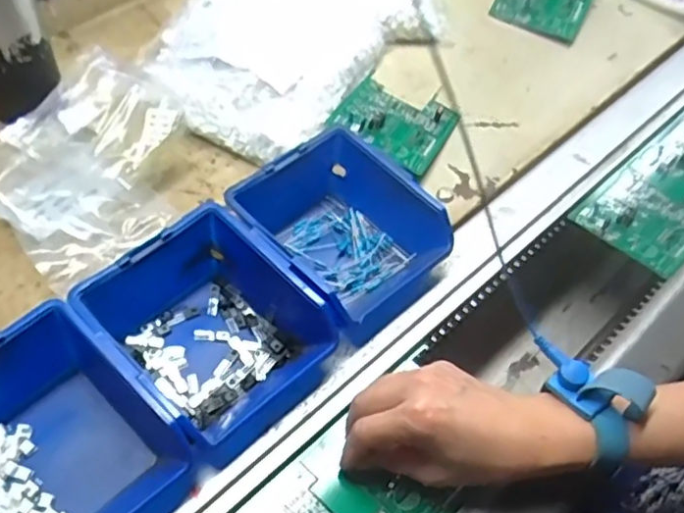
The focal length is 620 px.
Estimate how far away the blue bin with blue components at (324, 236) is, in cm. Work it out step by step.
Opposite edges: (285, 153), (417, 299)
Physical size: about 14.6 cm
Apparent size = sqrt((417 - 285)^2 + (299 - 153)^2) = 197 px
Distance from the camera = focal length * physical size / apparent size = 620 * 14.6 / 197 = 45.9 cm
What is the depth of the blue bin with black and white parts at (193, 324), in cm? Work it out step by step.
Opposite edges: (139, 246), (289, 412)
Physical size: about 14.9 cm
Apparent size = sqrt((289 - 139)^2 + (412 - 246)^2) = 224 px
Distance from the camera = focal length * physical size / apparent size = 620 * 14.9 / 224 = 41.2 cm
